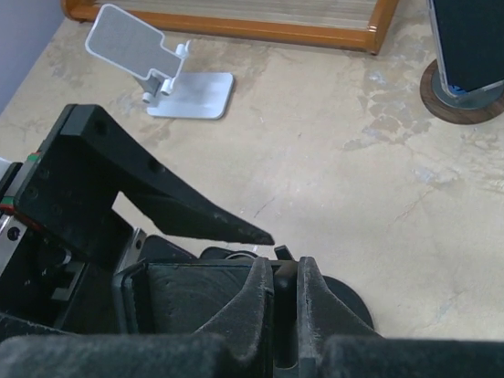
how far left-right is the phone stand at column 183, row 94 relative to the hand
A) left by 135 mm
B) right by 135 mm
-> A) left by 135 mm
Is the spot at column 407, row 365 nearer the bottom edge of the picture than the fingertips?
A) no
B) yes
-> B) yes
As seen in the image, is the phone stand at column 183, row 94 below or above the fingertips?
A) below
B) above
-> B) above
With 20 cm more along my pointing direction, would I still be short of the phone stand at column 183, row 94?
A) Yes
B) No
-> A) Yes
